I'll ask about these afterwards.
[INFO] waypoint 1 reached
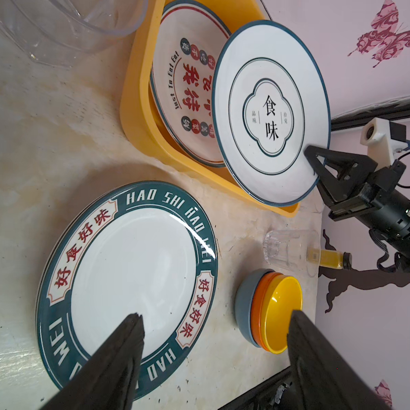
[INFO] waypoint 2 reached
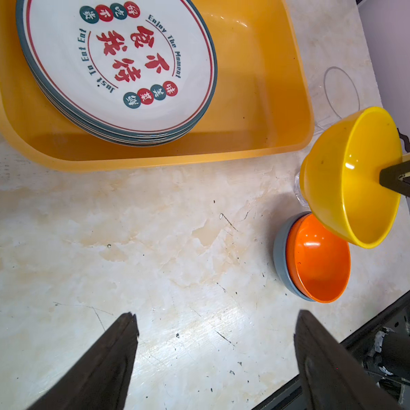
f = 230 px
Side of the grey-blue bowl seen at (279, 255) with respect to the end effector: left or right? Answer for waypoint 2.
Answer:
right
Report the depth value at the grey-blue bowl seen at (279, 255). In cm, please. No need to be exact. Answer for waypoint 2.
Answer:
around 31 centimetres
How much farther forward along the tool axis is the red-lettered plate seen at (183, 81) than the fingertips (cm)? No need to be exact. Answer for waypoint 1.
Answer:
around 26 centimetres
